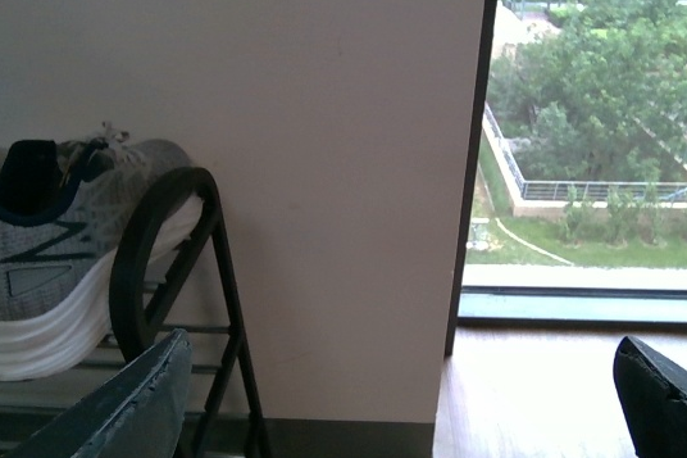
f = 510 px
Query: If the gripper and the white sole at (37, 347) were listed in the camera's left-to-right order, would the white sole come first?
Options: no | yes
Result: yes
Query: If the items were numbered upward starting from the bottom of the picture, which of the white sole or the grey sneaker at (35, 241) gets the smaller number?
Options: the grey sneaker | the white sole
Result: the white sole
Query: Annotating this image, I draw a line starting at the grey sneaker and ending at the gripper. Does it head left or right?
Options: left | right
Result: right
